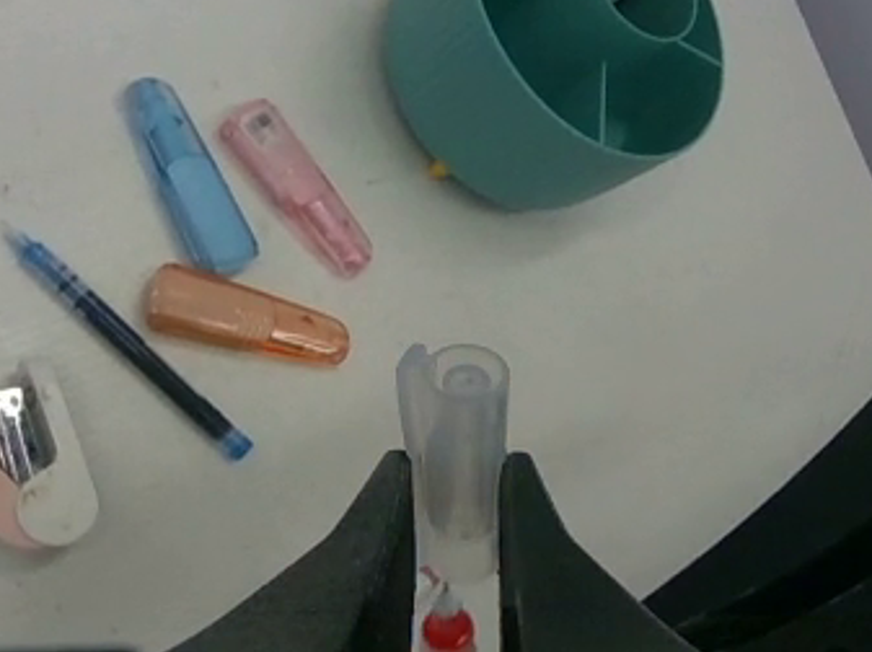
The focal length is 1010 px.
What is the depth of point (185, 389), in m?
0.387
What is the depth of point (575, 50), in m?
0.435
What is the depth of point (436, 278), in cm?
47.6
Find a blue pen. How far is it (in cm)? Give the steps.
Position in the image: (133, 345)
Opposite edges: (6, 229), (244, 453)
Apparent size = sqrt((244 - 6)^2 + (453 - 229)^2) = 327 px
True size ≈ 12.0 cm
Distance = focal length * true size / apparent size = 1010 * 12.0 / 327 = 37.1 cm
